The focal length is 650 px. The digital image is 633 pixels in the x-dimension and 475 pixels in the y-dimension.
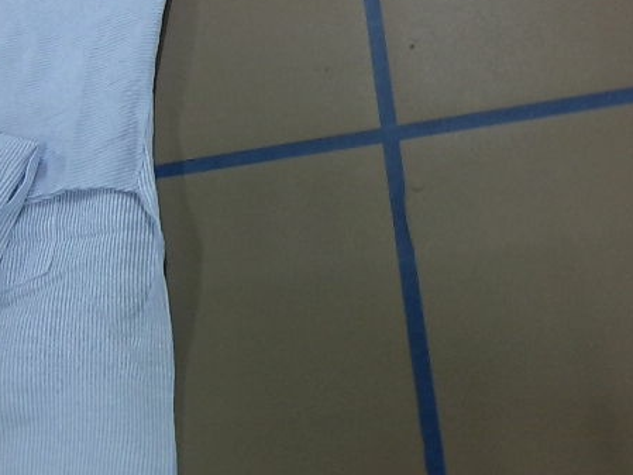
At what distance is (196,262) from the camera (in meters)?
0.388

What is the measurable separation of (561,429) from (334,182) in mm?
179

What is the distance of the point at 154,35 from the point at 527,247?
0.908 feet

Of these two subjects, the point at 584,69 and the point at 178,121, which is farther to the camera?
the point at 178,121

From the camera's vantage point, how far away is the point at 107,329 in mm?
382

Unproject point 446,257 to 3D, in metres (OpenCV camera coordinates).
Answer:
(0.071, 0.011, 0.365)

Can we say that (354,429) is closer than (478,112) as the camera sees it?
Yes

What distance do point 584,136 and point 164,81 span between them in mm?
261

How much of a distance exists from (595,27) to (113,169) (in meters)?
0.301

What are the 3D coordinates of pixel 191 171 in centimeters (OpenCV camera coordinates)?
(-7.9, -4.2, 40.7)

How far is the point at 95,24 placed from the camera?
0.450m

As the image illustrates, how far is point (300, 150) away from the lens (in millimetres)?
398

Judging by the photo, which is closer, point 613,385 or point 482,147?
point 613,385

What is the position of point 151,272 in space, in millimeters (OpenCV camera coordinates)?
(-100, 21, 390)

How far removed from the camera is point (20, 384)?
376mm

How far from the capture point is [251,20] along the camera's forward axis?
1.419ft

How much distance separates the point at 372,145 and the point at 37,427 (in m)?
0.258

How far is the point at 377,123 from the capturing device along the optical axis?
396 mm

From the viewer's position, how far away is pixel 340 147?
395 mm

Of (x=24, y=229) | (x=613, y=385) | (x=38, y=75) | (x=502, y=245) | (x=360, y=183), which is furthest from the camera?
(x=38, y=75)

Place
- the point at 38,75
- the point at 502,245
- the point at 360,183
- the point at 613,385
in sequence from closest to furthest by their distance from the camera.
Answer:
the point at 613,385 → the point at 502,245 → the point at 360,183 → the point at 38,75

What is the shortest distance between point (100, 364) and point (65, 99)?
184mm

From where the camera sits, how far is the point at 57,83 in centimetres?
44.2
